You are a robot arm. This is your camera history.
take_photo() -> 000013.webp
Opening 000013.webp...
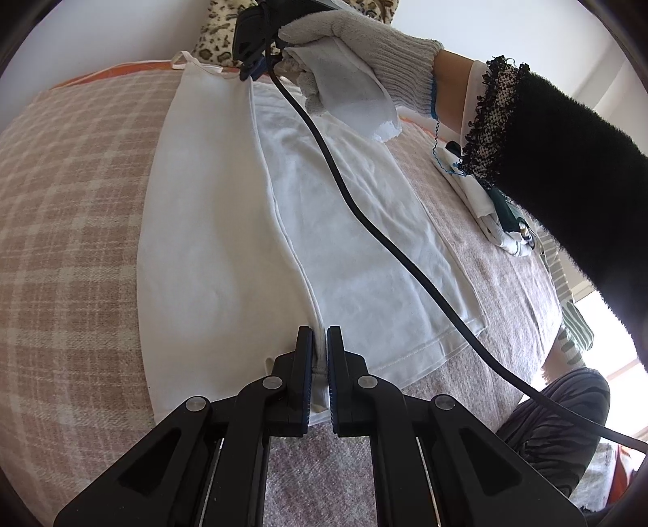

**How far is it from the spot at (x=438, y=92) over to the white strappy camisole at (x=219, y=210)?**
approx. 17.0cm

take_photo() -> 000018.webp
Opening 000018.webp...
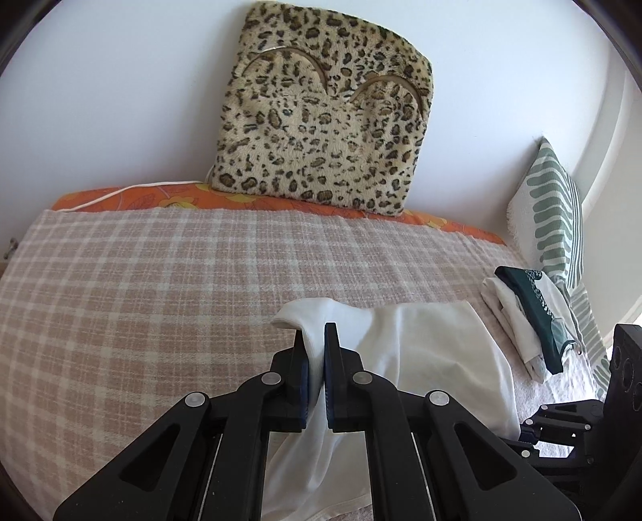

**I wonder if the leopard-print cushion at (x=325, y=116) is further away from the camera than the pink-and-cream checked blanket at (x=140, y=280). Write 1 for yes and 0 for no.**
1

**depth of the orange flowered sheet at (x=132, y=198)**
approx. 30.6cm

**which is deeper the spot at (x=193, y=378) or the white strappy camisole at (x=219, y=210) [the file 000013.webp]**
the white strappy camisole at (x=219, y=210)

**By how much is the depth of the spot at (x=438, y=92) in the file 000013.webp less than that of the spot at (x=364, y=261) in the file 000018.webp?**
21.0cm

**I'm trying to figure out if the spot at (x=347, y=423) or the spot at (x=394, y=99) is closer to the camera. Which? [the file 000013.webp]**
the spot at (x=347, y=423)

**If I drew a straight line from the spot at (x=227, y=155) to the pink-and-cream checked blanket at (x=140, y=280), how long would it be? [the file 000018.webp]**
approx. 23.5cm

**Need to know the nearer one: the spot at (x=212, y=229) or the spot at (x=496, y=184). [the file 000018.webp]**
the spot at (x=212, y=229)

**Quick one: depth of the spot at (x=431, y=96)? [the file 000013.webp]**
approx. 12.6cm

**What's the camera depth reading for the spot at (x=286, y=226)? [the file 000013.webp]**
approx. 16.6cm

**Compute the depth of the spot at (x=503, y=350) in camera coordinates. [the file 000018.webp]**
approx. 26.5cm

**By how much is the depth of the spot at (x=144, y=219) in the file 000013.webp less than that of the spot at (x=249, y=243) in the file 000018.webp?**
16.7cm

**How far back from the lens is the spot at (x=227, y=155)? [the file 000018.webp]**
approx. 34.3cm

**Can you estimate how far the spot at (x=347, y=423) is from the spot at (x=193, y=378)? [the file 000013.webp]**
approx. 7.7cm

